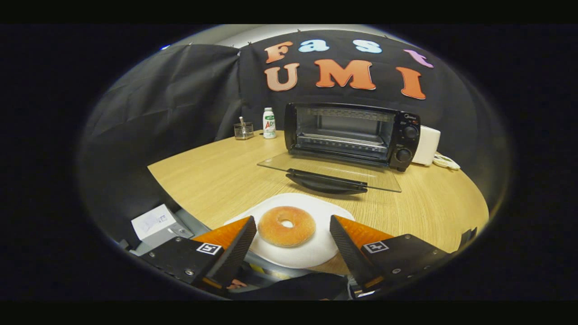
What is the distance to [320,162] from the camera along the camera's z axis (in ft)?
1.269

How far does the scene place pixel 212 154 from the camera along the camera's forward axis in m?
0.512

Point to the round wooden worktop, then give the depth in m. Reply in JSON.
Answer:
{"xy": [212, 175], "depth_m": 0.349}

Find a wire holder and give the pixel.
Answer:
(244,130)

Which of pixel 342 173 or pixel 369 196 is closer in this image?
pixel 369 196

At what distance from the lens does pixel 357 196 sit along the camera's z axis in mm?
243

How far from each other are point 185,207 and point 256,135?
2.138 feet

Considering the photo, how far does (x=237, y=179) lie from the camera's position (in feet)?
1.070

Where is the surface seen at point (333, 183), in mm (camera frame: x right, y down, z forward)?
(66, 29, 234)

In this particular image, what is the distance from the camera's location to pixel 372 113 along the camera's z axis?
0.295 meters

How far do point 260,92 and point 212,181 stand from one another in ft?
3.238

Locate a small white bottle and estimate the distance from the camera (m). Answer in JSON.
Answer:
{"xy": [269, 123], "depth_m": 0.647}

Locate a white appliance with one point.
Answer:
(426, 144)

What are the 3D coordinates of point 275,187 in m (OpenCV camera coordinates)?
(-0.035, 0.042, 0.289)

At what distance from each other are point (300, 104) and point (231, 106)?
0.945 meters

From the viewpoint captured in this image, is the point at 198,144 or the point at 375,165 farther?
the point at 198,144

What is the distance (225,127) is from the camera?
1.055m

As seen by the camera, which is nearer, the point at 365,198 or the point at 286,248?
the point at 286,248

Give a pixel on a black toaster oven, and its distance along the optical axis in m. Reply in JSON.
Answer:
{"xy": [352, 134], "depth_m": 0.451}

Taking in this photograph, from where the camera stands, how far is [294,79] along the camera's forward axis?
834mm

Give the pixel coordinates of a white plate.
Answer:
[311, 253]

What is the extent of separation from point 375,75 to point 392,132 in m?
0.659

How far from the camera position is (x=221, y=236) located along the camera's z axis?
9.8 cm
